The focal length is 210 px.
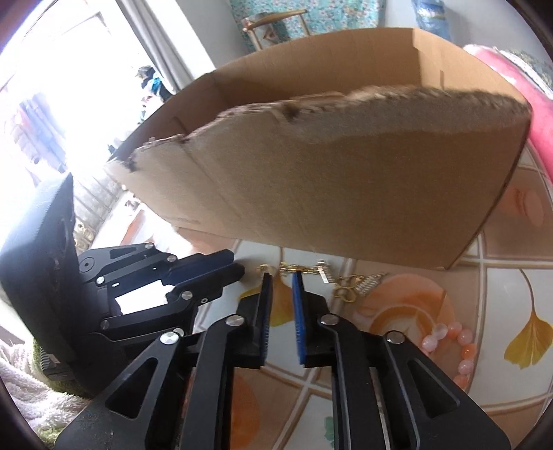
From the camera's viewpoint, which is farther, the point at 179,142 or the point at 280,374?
the point at 280,374

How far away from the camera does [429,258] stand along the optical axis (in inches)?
3.94

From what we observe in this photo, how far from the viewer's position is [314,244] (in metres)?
0.138

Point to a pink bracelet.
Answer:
(456, 346)

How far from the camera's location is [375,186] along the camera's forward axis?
73mm

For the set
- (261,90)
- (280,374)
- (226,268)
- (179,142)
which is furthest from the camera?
(261,90)

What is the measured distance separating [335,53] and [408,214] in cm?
22.3

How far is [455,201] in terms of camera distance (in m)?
0.060

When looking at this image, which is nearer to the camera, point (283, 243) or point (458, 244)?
point (458, 244)

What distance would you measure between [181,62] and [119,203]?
4.931 ft

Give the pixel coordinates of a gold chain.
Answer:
(297, 267)

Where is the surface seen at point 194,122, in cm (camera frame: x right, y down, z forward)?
(-12.3, -14.4, 24.9)

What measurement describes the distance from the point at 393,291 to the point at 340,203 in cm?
6.9

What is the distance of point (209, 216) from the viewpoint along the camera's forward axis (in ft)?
0.519

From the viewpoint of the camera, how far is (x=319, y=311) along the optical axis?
9.1 centimetres

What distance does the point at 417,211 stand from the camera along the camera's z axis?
0.075 metres

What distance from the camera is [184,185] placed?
4.89 inches

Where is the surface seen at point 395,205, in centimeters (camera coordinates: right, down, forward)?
(4.5, -0.9, 7.7)

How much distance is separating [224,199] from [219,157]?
3.9cm
